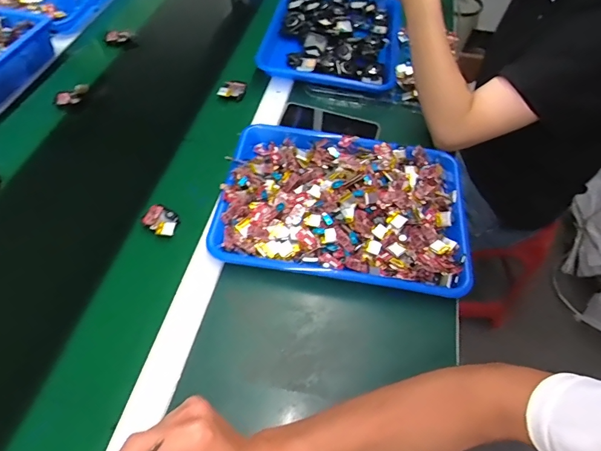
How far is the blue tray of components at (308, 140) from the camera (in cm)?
56.4
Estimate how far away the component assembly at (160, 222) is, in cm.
54.9
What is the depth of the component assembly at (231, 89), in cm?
71.7
